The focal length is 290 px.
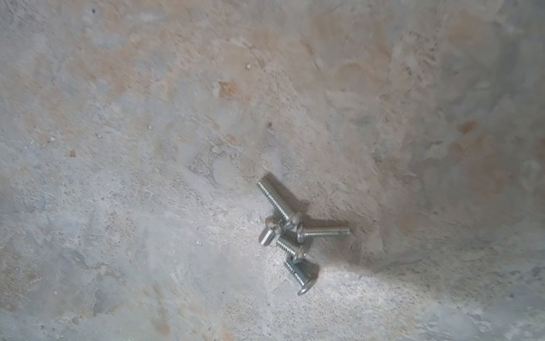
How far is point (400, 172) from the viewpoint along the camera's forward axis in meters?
0.111

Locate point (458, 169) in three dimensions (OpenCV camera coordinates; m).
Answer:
(0.071, 0.000, 0.104)

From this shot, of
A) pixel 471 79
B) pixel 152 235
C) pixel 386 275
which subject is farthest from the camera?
pixel 152 235

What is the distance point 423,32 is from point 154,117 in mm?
116

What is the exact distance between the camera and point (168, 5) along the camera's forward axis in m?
0.129

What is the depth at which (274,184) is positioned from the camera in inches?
5.05

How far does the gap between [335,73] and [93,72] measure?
4.38 inches

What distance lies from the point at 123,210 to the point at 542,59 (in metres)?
0.186

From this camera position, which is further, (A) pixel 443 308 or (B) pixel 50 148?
(B) pixel 50 148

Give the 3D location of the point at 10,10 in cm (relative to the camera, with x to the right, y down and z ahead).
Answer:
(-11.9, -6.8, 15.4)

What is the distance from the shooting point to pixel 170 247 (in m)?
0.152

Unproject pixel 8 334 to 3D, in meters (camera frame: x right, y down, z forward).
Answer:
(-0.177, 0.104, 0.206)

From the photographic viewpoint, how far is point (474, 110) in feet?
0.327

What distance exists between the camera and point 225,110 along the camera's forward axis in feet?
0.424

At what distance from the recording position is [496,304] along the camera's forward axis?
107 mm

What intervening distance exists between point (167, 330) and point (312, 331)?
0.084 metres

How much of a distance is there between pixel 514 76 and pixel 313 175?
0.078 m

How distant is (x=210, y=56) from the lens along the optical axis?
0.127 metres

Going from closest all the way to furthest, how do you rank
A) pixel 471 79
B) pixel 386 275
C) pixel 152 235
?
pixel 471 79 < pixel 386 275 < pixel 152 235

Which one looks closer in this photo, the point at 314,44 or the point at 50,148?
the point at 314,44

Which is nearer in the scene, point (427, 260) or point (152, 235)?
point (427, 260)

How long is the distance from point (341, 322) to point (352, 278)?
23 mm

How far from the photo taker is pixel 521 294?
10.4cm
